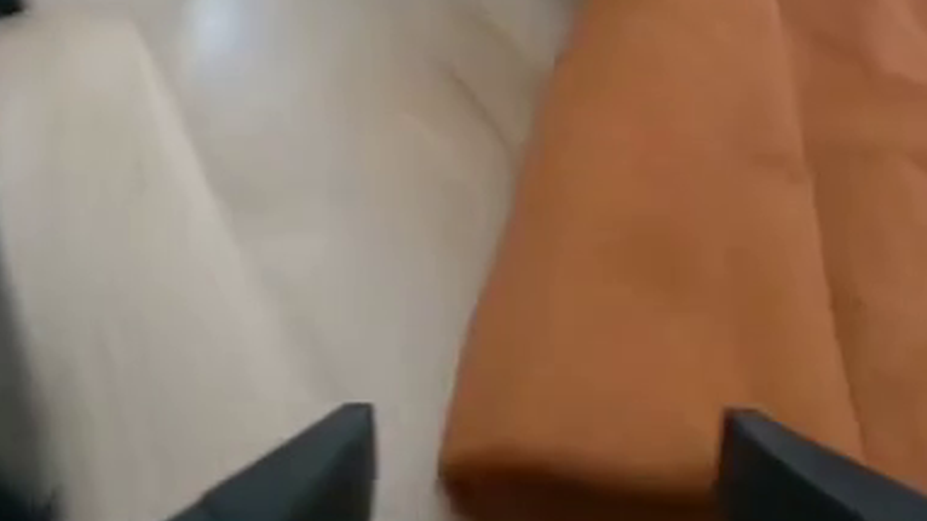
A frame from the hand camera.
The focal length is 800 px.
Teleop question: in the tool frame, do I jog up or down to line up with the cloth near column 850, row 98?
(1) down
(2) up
2

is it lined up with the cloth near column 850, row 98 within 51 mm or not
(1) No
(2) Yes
1

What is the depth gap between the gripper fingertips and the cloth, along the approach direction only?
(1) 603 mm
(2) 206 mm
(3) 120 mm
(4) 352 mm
3

